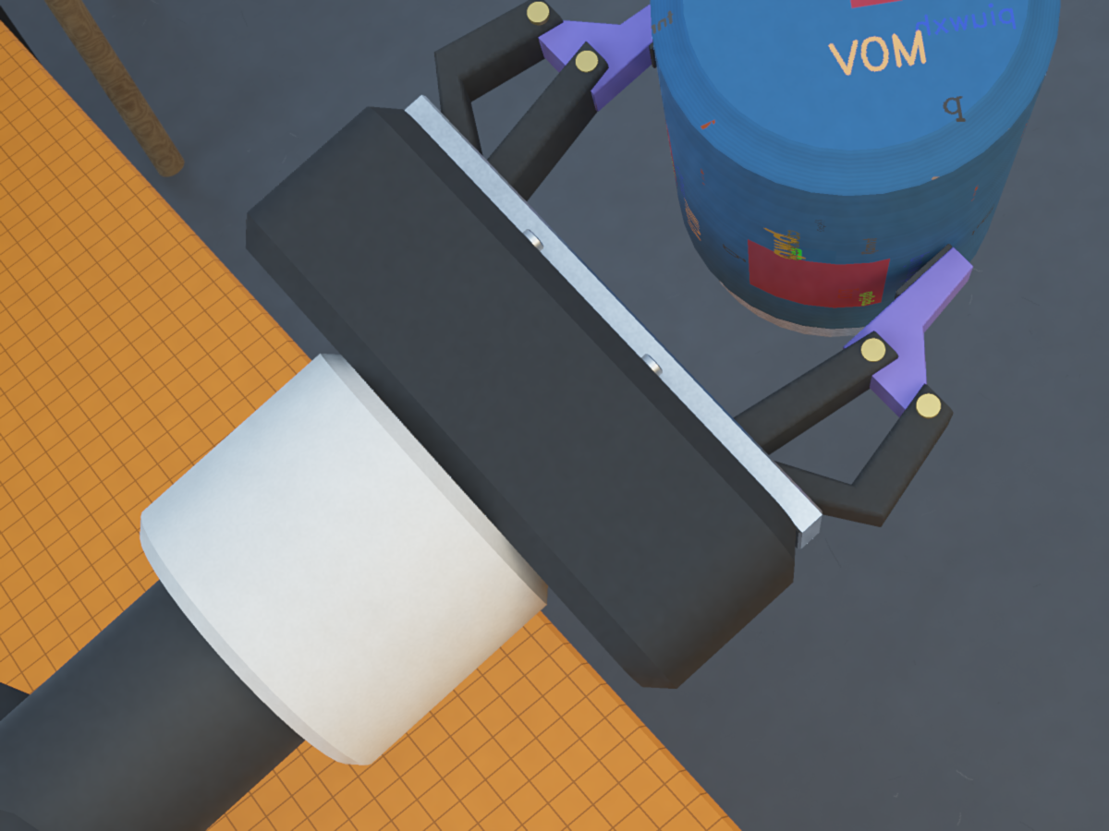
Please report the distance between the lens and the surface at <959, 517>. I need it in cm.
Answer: 134.1 cm
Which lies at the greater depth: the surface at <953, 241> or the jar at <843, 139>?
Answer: The surface at <953, 241>
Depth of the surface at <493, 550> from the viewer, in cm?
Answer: 33.8 cm
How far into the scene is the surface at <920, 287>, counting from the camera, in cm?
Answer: 35.7 cm
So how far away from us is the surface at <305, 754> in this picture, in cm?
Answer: 58.1 cm
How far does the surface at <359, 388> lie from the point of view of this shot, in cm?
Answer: 34.2 cm
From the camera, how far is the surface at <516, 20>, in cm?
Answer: 37.7 cm
